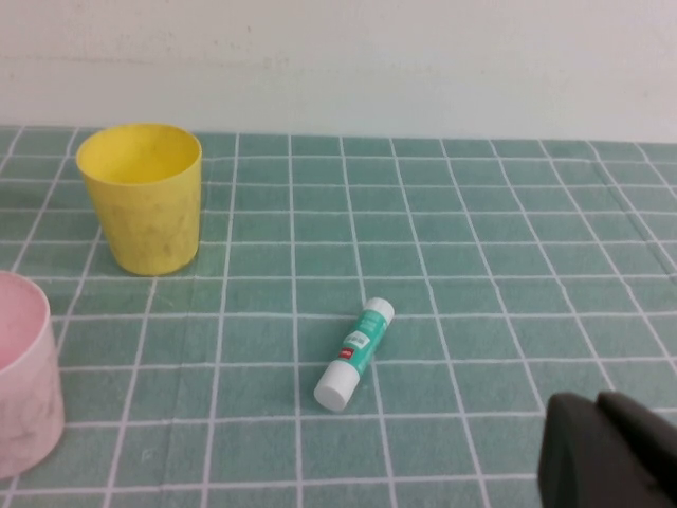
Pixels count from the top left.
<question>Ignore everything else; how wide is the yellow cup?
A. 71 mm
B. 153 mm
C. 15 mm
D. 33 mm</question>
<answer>A</answer>
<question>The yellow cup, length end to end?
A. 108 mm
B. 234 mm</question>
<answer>A</answer>
